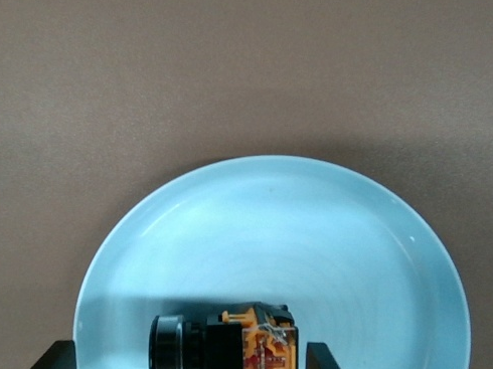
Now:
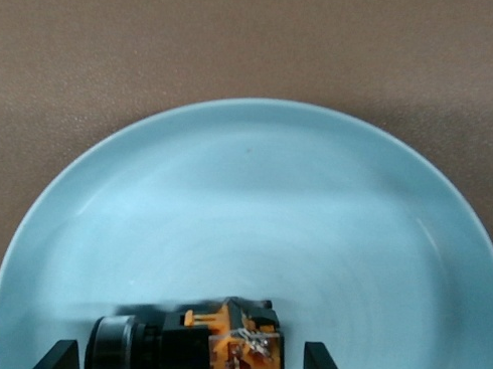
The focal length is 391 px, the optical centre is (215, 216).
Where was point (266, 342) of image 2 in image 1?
[284, 334]
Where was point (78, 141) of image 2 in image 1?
[141, 181]
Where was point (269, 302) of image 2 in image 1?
[285, 306]
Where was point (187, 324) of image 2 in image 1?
[224, 320]
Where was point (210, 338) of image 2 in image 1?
[243, 330]
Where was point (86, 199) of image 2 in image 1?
[148, 225]
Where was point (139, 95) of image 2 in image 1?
[188, 147]
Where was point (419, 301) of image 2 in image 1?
[401, 305]
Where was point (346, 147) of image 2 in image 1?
[344, 188]
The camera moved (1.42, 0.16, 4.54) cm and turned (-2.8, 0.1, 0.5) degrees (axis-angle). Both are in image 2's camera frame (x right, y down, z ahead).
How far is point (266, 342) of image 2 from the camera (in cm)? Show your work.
Same point in image 1: (284, 334)
Lens distortion: small
Without the rotation = (284, 334) rotated by (2.8, -0.1, -0.5) degrees = (283, 313)
Disparity in y = 313 - 342 = -29 px
Pixels from centre = 313 - 216 = 97 px
Depth = (focal length * move down - pixels from centre * move ahead) / disparity = (391 * 0.16 - 97 * 4.54) / (-29) = (62.56 - 440.38) / (-29) = -377.82 / (-29) = 13.0 cm
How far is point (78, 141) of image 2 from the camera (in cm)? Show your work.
Same point in image 1: (141, 181)
Lens distortion: small
Without the rotation = (141, 181) rotated by (2.8, -0.1, -0.5) degrees = (139, 162)
Disparity in x = 139 - 78 = 61 px
Pixels from centre = 139 - 215 = -76 px
Depth = (focal length * move right - pixels from centre * move ahead) / disparity = (391 * 1.42 - (-76) * 4.54) / 61 = (555.22 - (-345.04)) / 61 = 900.26 / 61 = 14.8 cm
